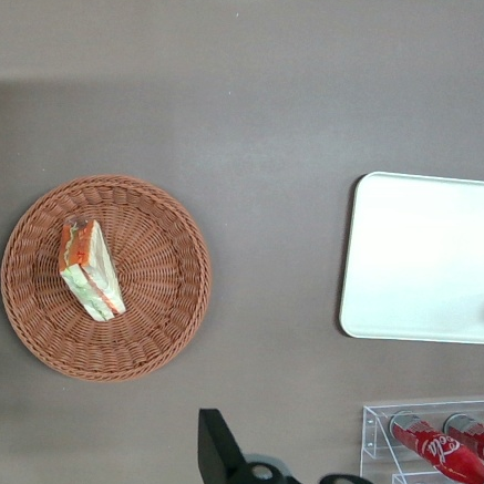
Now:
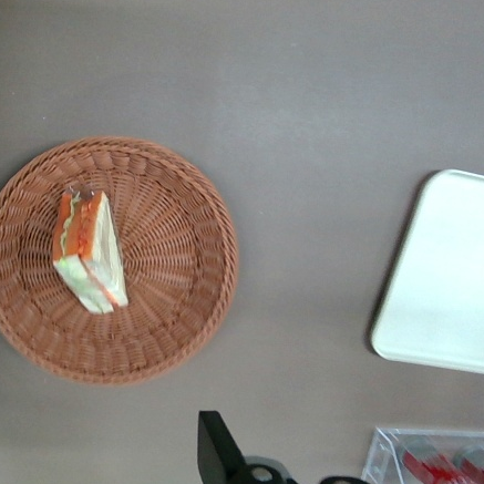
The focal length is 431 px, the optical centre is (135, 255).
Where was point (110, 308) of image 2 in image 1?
[111, 315]
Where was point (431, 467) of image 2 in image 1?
[415, 433]
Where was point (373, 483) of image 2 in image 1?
[370, 460]
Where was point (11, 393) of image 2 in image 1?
[35, 403]
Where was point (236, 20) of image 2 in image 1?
[182, 80]
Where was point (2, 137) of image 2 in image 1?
[12, 188]
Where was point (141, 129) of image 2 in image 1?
[120, 169]
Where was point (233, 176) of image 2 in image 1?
[198, 197]
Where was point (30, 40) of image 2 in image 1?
[28, 113]
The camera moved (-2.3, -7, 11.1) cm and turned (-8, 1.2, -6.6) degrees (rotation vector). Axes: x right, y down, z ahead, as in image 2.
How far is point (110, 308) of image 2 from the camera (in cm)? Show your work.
Match in image 1: (111, 315)
Lens distortion: small
With the camera's turn undone = (111, 315) rotated by (8, -1.2, 6.6) degrees = (99, 251)
Parallax in y = 251 − 308 = -57 px
Pixels from centre = 251 − 255 = -4 px
Depth = (focal length × move down − pixels from centre × move ahead) / parallax = (431 × (-7) − (-4) × 11.1) / (-57) = (-3017 − (-44.4)) / (-57) = -2972.6 / (-57) = 52.2 cm
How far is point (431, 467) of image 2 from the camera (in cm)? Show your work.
Match in image 1: (415, 433)
Lens distortion: small
With the camera's turn undone = (415, 433) rotated by (8, -1.2, 6.6) degrees = (371, 392)
Parallax in y = 392 − 467 = -75 px
Pixels from centre = 392 − 255 = 137 px
Depth = (focal length × move down − pixels from centre × move ahead) / parallax = (431 × (-7) − 137 × 11.1) / (-75) = (-3017 − 1520.7) / (-75) = -4537.7 / (-75) = 60.5 cm
